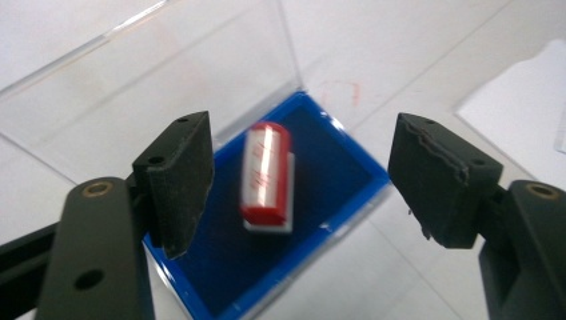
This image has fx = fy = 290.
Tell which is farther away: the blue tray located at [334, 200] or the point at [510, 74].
point at [510, 74]
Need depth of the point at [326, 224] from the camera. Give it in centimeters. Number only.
16.2
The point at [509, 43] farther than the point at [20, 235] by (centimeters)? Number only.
4.5
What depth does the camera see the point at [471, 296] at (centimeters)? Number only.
16.2
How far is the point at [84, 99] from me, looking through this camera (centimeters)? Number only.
21.0
